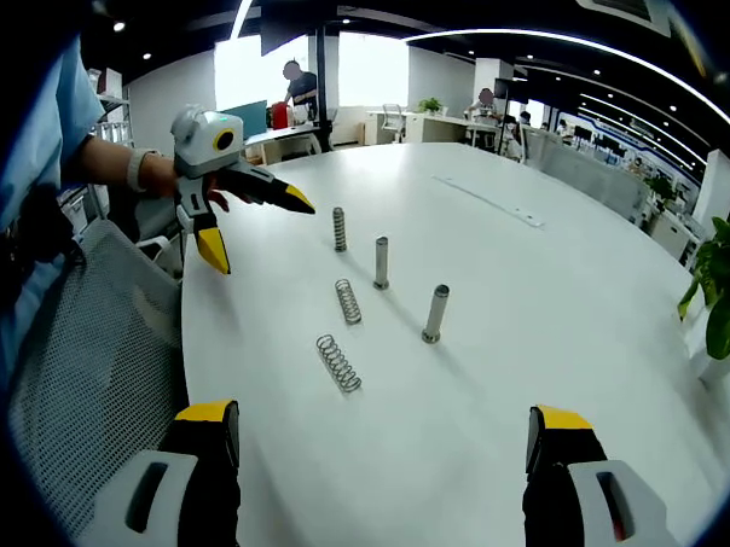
the spot at (573, 208) observed depth (centimeters):
52.3
the spot at (478, 138) observed depth (centimeters):
322.2
the spot at (450, 105) observed depth (centimeters):
428.6
the spot at (346, 493) observed depth (centimeters):
12.1
the spot at (328, 146) observed depth (centimeters):
105.8
the spot at (336, 210) observed depth (centimeters):
30.6
